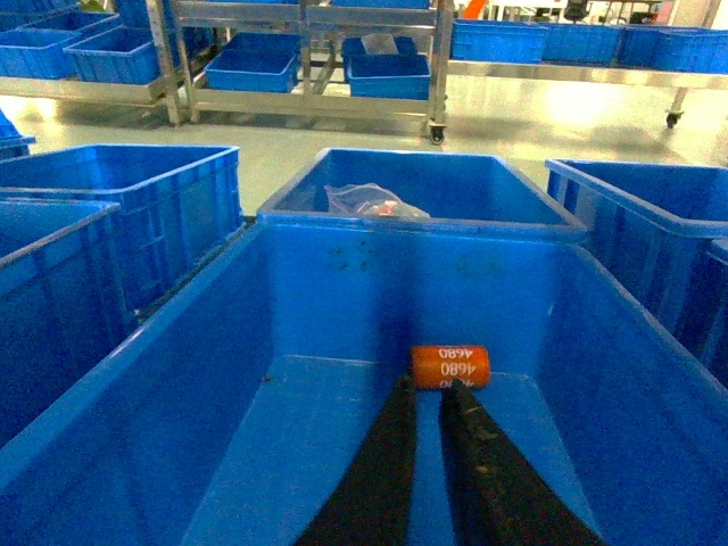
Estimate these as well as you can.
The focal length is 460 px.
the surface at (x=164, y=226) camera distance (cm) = 62.5
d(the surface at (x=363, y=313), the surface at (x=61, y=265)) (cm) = 28.5
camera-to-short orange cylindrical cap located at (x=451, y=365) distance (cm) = 44.8
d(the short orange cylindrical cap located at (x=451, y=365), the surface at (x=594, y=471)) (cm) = 15.1
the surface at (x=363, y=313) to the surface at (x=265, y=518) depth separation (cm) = 14.5
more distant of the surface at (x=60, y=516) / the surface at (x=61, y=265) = surface at (x=61, y=265)
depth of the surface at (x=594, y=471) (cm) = 34.5
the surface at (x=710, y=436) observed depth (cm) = 22.7
